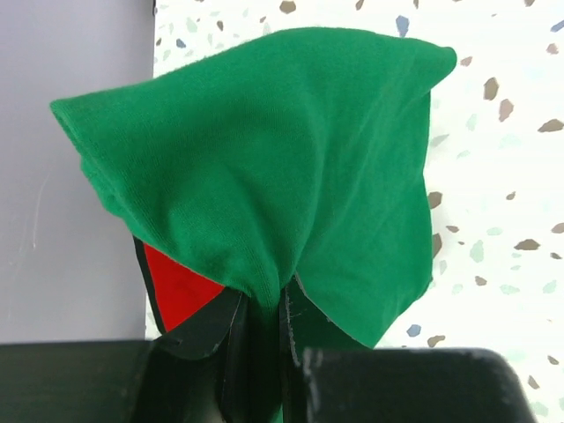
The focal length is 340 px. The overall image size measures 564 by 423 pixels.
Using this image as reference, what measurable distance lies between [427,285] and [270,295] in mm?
261

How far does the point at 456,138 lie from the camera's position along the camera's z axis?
0.32 meters

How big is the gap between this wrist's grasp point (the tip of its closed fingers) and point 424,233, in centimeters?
20.6

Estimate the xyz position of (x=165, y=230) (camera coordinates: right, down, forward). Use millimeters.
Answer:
(-37, 5, 102)

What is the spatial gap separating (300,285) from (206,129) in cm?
6.0

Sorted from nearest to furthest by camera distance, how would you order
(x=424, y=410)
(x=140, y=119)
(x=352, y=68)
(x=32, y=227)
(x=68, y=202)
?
1. (x=424, y=410)
2. (x=140, y=119)
3. (x=352, y=68)
4. (x=32, y=227)
5. (x=68, y=202)

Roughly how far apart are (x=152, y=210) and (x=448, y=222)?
30.3cm

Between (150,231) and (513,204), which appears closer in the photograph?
(150,231)

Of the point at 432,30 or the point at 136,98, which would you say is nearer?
the point at 136,98

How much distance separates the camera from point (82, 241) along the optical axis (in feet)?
1.29

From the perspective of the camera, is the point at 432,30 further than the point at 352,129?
Yes

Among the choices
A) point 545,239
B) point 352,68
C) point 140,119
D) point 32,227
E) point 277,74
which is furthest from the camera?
point 32,227

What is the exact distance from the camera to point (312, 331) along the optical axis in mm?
78

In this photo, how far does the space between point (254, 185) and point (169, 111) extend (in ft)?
0.11

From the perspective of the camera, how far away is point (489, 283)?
0.33 m

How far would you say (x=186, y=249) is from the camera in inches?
4.10

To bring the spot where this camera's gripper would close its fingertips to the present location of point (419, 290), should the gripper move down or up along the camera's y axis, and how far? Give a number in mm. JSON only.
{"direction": "down", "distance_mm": 45}

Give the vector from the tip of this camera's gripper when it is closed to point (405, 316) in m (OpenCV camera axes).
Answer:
(0.130, 0.081, 0.205)

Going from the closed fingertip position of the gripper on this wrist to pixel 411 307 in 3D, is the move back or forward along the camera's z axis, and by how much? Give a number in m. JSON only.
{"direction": "forward", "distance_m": 0.202}

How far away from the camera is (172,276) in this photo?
1.038ft

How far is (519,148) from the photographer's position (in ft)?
1.01

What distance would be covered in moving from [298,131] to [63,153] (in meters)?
0.34

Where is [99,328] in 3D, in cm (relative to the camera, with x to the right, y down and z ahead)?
(-23.7, 14.3, 42.8)

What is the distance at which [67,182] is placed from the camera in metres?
0.37

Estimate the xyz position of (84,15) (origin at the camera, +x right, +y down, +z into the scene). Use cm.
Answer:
(-21.5, -21.0, 35.9)

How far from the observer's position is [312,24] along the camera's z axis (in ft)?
1.18

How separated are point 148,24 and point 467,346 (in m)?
0.52
